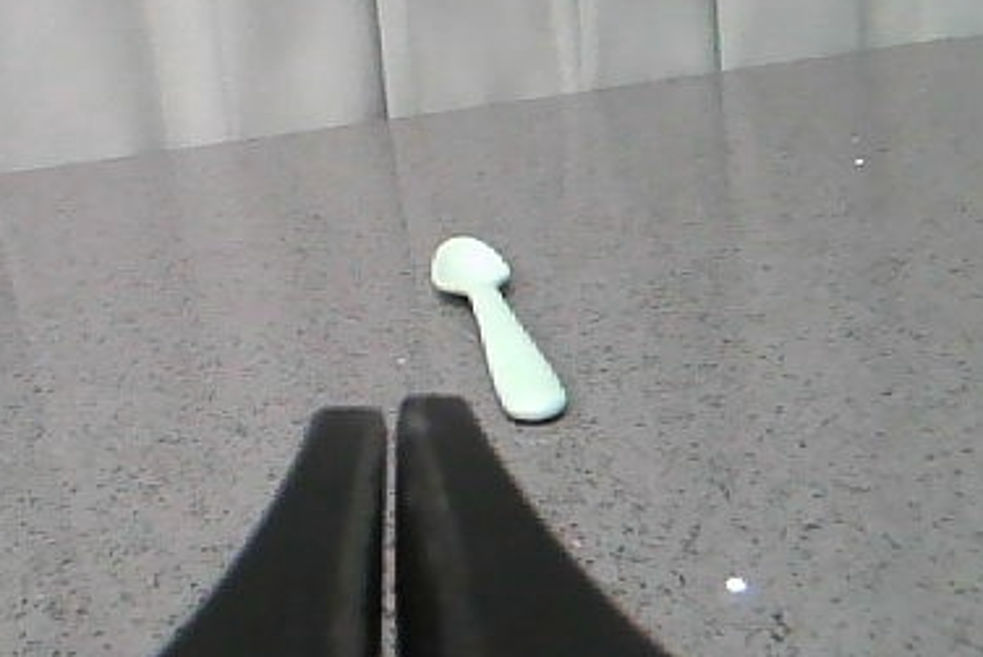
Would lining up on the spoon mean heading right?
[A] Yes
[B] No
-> [A]
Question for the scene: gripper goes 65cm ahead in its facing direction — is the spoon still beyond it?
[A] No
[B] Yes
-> [A]
